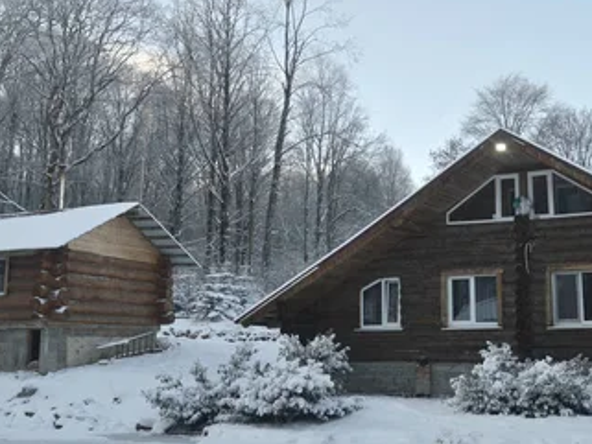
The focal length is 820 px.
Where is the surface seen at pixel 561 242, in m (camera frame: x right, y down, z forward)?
(7.02, 0.55, 21.17)

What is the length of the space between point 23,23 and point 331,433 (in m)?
33.8

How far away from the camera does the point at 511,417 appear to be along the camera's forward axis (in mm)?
18106

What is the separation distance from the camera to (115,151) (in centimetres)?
5317

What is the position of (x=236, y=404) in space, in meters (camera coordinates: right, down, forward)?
(-1.29, 4.05, 18.70)

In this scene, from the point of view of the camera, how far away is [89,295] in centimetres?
2861

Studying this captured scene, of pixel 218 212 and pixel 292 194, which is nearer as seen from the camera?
pixel 218 212

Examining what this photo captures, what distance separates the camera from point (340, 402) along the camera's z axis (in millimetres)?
18978

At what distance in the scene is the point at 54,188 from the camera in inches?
1735

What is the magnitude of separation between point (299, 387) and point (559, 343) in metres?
7.39

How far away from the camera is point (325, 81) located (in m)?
52.8

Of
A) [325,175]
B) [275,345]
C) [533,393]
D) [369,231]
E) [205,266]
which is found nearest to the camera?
[533,393]

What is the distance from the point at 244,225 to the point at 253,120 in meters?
7.07

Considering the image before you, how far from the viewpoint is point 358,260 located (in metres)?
23.2

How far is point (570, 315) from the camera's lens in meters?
21.1

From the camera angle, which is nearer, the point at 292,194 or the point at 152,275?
the point at 152,275

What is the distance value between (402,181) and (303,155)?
2013 centimetres

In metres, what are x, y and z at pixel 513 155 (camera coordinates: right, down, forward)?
(5.80, -1.76, 21.31)

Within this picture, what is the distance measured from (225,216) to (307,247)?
10.4 m

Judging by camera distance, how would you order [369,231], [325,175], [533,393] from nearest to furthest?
[533,393], [369,231], [325,175]

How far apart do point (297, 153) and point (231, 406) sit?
116ft

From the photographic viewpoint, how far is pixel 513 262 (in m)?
21.7

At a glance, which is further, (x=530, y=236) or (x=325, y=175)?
(x=325, y=175)
